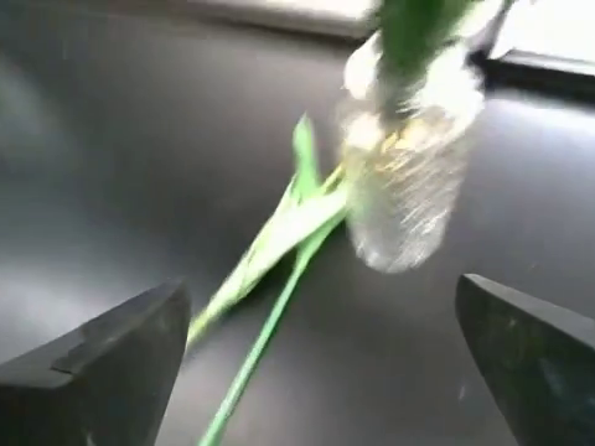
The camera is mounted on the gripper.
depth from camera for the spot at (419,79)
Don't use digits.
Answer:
five inches
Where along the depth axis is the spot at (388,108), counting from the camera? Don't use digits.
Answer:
five inches
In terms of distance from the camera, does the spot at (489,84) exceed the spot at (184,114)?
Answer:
no
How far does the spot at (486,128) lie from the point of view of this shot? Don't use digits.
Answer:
eleven inches
